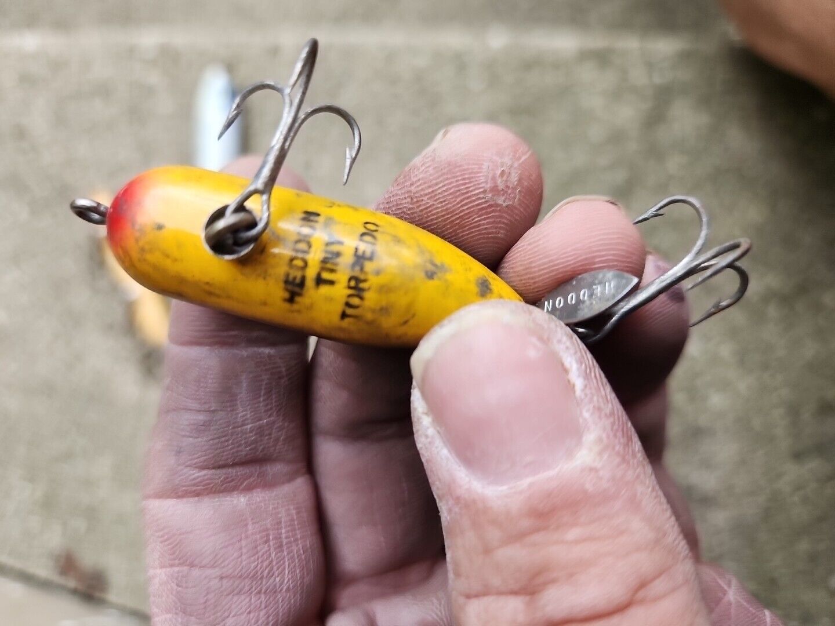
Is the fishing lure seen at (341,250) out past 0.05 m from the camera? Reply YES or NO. YES.
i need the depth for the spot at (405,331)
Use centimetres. 11.0
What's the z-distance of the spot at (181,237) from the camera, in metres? 0.106
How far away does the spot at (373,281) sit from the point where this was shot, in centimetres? 10.6
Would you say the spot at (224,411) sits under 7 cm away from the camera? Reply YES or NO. NO.
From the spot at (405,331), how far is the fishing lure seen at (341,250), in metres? 0.012
